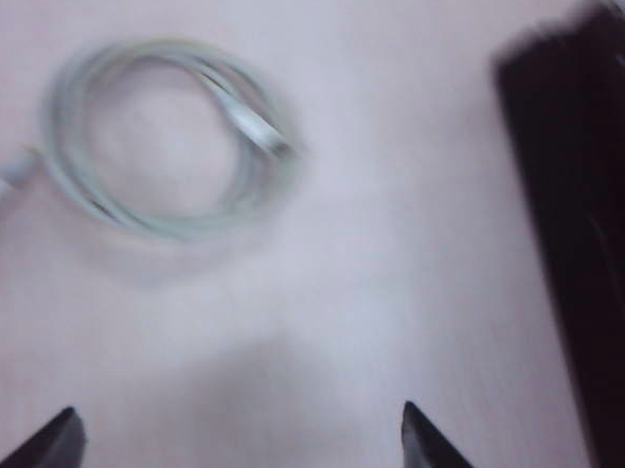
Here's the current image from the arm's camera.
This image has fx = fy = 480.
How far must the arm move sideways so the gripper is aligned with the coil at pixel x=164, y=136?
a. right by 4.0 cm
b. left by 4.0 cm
b. left by 4.0 cm
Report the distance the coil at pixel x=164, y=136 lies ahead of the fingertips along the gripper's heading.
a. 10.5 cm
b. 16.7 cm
a. 10.5 cm
